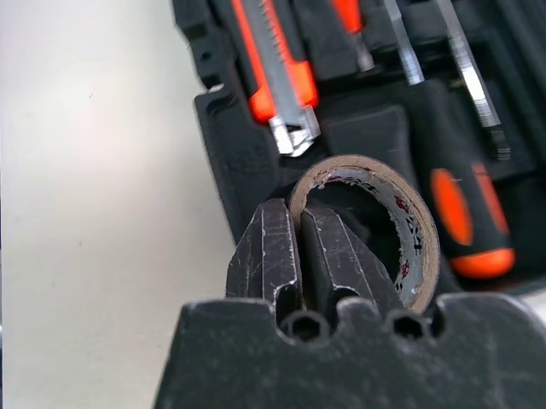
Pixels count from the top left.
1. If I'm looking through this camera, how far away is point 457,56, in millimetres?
~149 millimetres
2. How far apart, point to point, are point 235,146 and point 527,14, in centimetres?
~13.7 centimetres
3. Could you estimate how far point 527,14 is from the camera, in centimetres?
~14.5 centimetres
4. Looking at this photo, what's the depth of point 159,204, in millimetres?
~158 millimetres
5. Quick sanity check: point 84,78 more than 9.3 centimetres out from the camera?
yes
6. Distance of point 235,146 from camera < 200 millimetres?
yes
